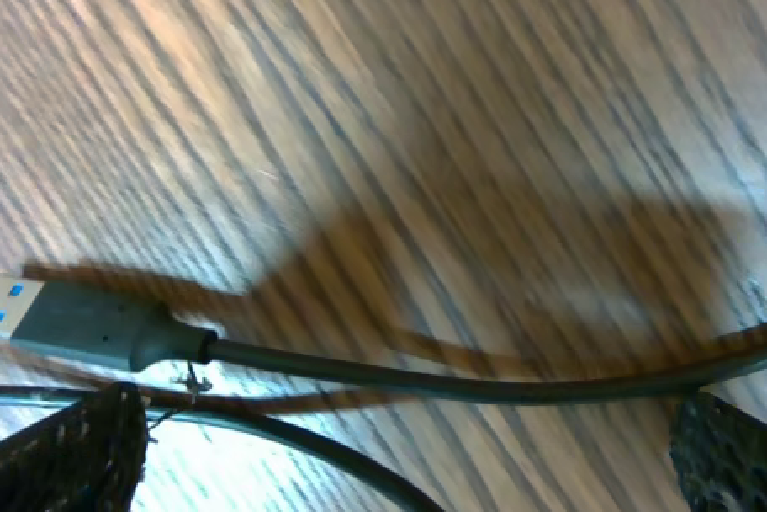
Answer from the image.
### How far ahead of the fingertips is the USB plug, measured along the gripper's pointing direction?
1.8 cm

### How far vertically does the USB plug sit from the gripper's forward line, in the gripper's own frame?
up: 0.6 cm

### Is the USB plug on the gripper's right or left side?
left

